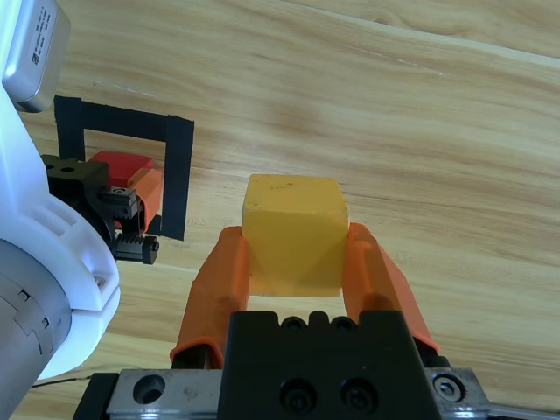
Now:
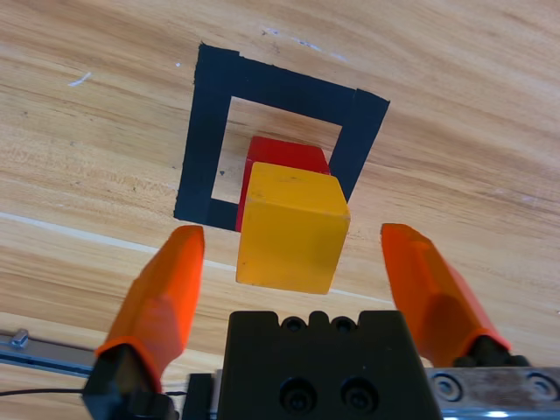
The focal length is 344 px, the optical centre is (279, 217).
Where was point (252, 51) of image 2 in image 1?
[89, 96]
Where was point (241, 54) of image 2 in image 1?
[82, 99]
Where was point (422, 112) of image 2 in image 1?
[219, 126]
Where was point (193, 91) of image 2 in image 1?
[56, 127]
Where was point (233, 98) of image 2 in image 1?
[85, 130]
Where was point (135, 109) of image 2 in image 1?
hidden
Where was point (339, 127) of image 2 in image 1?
[164, 143]
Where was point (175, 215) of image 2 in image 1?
hidden
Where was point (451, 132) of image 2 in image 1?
[246, 138]
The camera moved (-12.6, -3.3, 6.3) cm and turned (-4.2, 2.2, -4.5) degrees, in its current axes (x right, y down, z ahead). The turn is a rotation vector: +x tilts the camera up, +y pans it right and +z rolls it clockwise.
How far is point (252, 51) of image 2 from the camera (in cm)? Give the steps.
Same point in image 1: (89, 96)
Lens distortion: small
Corrected for the turn = (89, 96) rotated by (4.2, -2.2, 4.5) degrees = (77, 48)
Disparity in x = 77 − 252 = -175 px
Pixels from centre = 77 − 279 = -202 px
Depth = (focal length × move right − pixels from centre × move ahead) ÷ disparity = (344 × (-12.6) − (-202) × 6.3) ÷ (-175) = (-4334.4 − (-1272.6)) ÷ (-175) = -3061.8 ÷ (-175) = 17.5 cm
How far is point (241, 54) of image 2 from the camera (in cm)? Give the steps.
Same point in image 1: (82, 99)
Lens distortion: small
Corrected for the turn = (82, 99) rotated by (4.2, -2.2, 4.5) degrees = (69, 50)
Disparity in x = 69 − 241 = -172 px
Pixels from centre = 69 − 279 = -210 px
Depth = (focal length × move right − pixels from centre × move ahead) ÷ disparity = (344 × (-12.6) − (-210) × 6.3) ÷ (-172) = (-4334.4 − (-1323)) ÷ (-172) = -3011.4 ÷ (-172) = 17.5 cm
